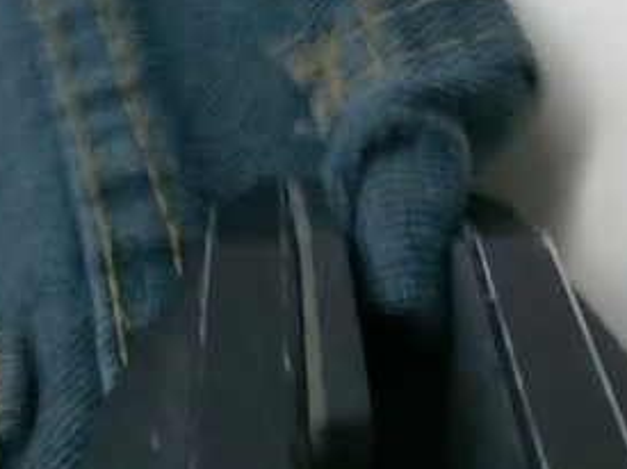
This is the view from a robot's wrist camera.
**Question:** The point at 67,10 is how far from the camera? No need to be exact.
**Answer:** about 0.10 m

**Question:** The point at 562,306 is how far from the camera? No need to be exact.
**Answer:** about 0.07 m

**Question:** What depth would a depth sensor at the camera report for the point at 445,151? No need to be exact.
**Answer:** about 0.08 m

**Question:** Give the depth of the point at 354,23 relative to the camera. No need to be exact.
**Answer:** about 0.08 m

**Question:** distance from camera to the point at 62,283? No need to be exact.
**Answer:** about 0.09 m

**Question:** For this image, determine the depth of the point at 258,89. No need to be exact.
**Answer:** about 0.09 m

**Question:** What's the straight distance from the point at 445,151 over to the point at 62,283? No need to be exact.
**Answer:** about 0.04 m

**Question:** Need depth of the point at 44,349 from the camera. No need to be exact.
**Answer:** about 0.09 m

